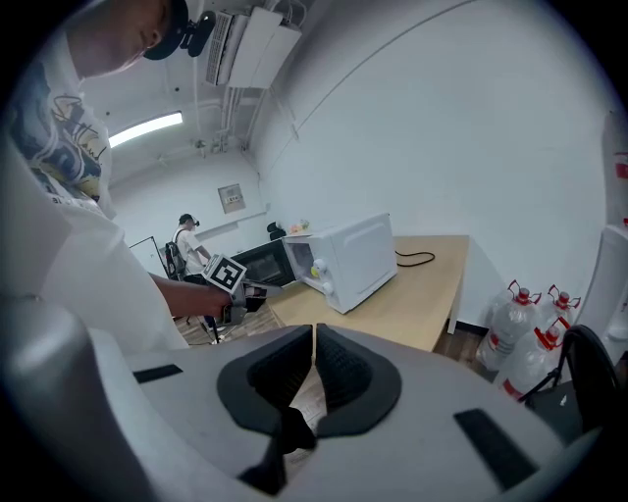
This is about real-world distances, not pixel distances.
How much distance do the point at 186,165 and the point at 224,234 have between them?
175.3 cm

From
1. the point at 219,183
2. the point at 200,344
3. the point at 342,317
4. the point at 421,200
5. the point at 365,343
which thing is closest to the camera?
the point at 365,343

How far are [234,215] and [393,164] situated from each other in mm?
3127

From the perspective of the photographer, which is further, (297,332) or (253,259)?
(253,259)

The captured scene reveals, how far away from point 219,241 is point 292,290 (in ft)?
9.558

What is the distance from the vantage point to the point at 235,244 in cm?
303.4

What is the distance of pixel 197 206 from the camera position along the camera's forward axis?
2527 mm

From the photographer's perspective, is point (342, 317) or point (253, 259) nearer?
point (342, 317)

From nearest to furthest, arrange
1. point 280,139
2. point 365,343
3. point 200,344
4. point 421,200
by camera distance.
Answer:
point 365,343 < point 421,200 < point 200,344 < point 280,139

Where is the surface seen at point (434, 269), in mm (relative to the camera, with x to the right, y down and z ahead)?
(459, 73, 483)

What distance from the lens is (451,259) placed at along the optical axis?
1.614 ft

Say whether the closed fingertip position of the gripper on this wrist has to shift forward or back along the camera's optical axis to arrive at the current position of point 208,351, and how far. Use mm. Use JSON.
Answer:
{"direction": "back", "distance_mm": 48}

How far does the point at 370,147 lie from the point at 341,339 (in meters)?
1.240

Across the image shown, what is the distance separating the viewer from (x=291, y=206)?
2.274 metres

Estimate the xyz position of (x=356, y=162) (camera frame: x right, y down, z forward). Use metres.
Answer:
(0.334, -0.718, 1.082)

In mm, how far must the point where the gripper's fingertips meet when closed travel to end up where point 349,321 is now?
343

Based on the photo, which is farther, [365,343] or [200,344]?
[200,344]

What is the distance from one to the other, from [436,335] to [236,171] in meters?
3.865

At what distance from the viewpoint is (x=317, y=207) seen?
1.747 meters

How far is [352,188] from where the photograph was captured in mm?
1223

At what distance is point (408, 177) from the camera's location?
80.7cm

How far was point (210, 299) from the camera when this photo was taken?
0.900ft

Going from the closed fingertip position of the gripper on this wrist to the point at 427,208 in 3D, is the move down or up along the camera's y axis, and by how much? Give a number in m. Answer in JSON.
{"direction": "up", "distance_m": 0.316}

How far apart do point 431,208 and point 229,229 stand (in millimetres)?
3381

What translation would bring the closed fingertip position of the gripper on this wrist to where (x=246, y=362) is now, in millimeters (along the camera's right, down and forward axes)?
(-25, 0, -50)

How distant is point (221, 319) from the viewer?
11.54 inches

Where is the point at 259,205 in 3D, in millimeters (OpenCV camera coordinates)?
(-1295, -1042, 3234)
